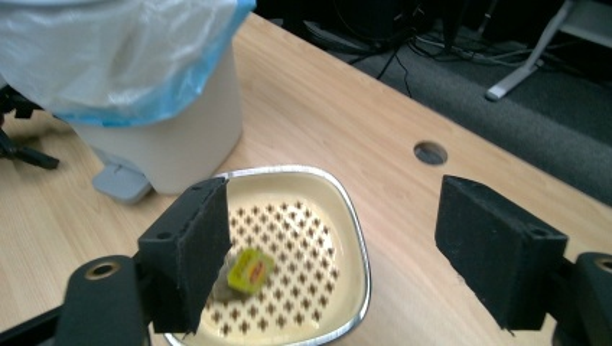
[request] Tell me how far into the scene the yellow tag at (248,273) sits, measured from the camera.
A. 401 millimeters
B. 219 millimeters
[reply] B.
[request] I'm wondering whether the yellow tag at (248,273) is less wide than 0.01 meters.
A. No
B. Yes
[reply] A.
